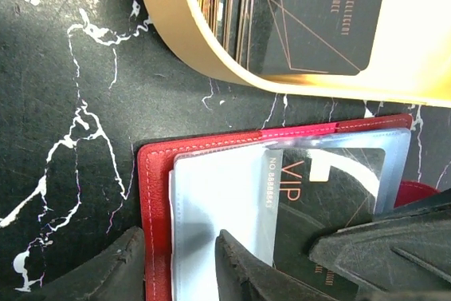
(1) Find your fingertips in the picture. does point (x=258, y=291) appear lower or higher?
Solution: lower
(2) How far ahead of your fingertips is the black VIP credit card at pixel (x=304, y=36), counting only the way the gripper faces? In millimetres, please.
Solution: about 31 millimeters
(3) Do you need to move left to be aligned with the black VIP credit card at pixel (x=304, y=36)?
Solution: no
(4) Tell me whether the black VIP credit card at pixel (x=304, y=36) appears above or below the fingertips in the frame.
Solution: above
